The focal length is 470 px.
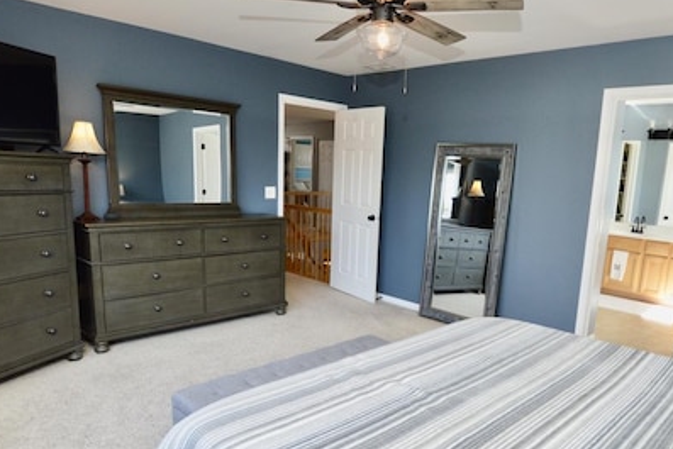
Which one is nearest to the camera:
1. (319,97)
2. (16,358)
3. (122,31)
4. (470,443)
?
(470,443)

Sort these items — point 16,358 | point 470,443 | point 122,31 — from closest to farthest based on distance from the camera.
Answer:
point 470,443, point 16,358, point 122,31

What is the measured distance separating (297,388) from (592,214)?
2943mm

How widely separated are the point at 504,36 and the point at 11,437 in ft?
12.7

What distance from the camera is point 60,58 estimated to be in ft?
12.6

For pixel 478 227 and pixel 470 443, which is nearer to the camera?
pixel 470 443

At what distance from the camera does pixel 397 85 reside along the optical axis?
16.4 ft

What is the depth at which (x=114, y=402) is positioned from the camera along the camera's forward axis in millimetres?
2886

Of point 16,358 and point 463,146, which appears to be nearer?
point 16,358

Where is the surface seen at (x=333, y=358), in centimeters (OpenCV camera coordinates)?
(-1, 64, 220)

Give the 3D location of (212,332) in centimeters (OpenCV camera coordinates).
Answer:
(-100, 92, 409)

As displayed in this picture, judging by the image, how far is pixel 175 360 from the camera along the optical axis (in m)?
3.51

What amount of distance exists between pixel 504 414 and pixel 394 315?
323 cm

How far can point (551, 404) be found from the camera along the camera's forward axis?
149 cm

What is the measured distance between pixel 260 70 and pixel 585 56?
9.61ft

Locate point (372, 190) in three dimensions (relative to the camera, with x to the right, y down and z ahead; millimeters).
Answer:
(409, -344, 5039)

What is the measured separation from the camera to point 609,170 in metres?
3.47

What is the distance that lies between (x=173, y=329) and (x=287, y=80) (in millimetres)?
2629

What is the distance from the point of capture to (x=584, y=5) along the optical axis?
9.06ft

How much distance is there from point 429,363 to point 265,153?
353 centimetres

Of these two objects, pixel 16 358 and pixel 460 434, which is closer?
pixel 460 434

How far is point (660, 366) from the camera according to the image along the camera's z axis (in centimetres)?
183

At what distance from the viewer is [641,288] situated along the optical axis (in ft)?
16.3
